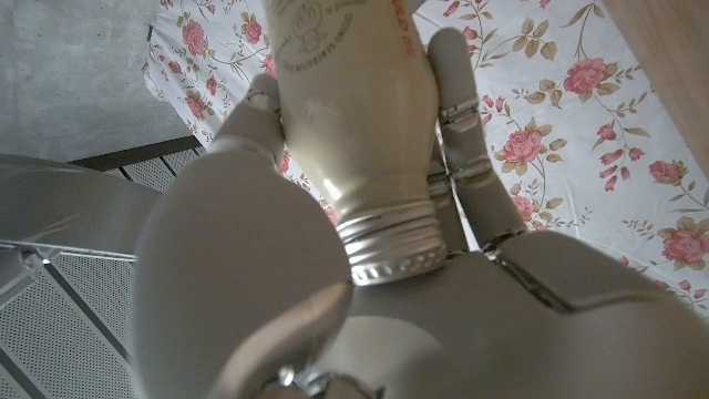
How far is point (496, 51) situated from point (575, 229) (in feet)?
1.074

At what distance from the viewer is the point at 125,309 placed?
3.298 feet

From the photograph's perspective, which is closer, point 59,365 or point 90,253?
point 90,253

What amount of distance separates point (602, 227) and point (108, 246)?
0.672 meters

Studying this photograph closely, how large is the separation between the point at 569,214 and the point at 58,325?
1.542 m

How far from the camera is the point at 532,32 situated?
1.269ft

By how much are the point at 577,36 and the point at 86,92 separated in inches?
55.62

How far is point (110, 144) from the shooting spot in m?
1.172

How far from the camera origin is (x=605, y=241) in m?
0.441

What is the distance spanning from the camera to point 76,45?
763 millimetres

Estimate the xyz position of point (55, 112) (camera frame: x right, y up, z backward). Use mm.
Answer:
(-1046, 305, -880)

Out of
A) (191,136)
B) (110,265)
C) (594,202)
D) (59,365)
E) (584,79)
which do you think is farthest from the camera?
(191,136)

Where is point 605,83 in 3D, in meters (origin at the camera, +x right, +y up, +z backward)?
(0.388, 0.169, -0.373)

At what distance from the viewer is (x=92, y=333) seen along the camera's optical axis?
36.21 inches

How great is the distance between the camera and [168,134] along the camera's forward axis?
1.408 m

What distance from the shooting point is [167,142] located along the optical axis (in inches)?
56.74

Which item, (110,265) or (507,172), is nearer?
(507,172)

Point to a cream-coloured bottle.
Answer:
[345, 111]
